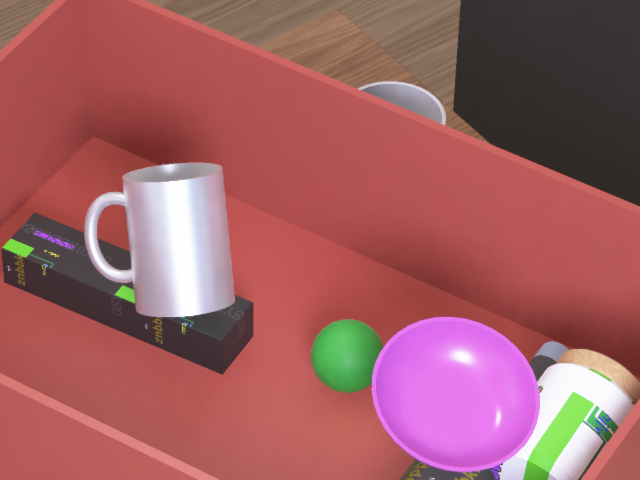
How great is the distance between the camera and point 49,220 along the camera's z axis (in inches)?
88.86

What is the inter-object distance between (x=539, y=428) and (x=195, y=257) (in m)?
0.305

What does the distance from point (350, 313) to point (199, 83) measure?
22.3 centimetres

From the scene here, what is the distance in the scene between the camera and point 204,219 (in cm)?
211.8

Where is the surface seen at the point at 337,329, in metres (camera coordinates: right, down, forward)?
(0.013, 0.068, 2.155)

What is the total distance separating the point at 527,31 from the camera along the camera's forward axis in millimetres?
2568

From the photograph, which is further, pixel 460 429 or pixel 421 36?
pixel 421 36

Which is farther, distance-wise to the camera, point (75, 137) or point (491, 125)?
point (491, 125)

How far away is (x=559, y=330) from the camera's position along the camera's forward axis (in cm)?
221.7

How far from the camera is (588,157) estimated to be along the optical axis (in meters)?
2.571

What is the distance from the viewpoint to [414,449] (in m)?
1.975

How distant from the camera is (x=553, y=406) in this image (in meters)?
1.999

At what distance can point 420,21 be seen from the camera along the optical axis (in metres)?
3.743

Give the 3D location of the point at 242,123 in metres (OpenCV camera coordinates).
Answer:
(-0.063, -0.094, 2.273)

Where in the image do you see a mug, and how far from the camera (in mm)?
(171, 239), 2114 mm

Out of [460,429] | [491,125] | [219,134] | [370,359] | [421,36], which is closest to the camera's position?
[460,429]

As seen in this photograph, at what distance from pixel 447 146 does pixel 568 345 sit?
0.194 meters

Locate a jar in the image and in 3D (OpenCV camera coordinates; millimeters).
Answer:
(573,417), at (179, 126, 1992)

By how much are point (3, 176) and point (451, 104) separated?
1419 millimetres
